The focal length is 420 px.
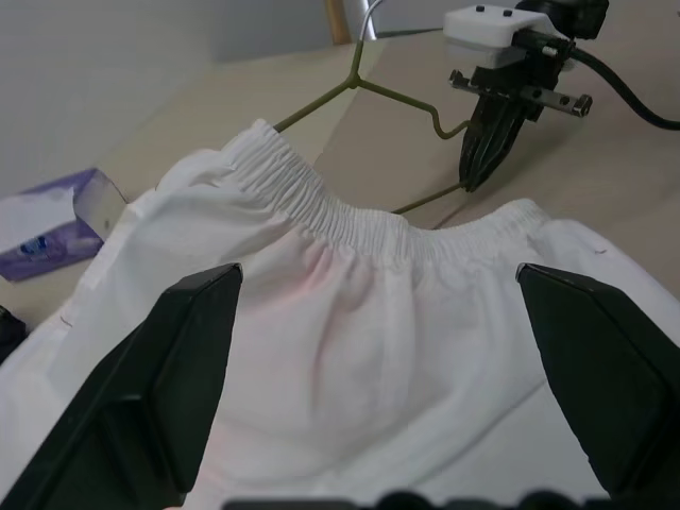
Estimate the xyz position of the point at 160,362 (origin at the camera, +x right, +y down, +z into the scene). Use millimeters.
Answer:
(-27, 16, 63)

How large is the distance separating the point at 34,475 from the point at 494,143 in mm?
334

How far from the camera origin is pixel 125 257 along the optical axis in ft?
0.704

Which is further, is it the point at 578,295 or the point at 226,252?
the point at 226,252

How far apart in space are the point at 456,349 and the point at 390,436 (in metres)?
0.059

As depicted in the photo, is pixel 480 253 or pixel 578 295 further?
pixel 480 253

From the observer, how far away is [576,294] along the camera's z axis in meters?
0.081

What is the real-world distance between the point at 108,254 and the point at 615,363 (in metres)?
0.243

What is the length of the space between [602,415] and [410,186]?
32.8 cm

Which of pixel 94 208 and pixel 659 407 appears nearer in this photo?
pixel 659 407

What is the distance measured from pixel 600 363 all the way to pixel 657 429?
1.4cm

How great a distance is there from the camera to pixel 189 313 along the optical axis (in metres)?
0.071

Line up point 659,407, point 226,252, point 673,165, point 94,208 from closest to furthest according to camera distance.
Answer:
point 659,407, point 226,252, point 673,165, point 94,208

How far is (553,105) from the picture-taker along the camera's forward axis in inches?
10.77

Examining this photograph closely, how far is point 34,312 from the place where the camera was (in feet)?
1.294

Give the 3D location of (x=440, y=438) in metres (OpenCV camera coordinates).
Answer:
(0.051, 0.091, 0.209)

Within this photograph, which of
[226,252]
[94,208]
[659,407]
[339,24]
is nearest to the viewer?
[659,407]

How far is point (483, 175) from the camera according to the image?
339 mm

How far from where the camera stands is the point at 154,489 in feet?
0.216

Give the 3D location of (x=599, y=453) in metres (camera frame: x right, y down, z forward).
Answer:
(0.047, 0.035, 0.074)

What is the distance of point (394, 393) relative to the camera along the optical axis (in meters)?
0.221

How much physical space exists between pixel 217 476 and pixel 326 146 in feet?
1.212

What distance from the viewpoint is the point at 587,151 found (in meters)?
0.360
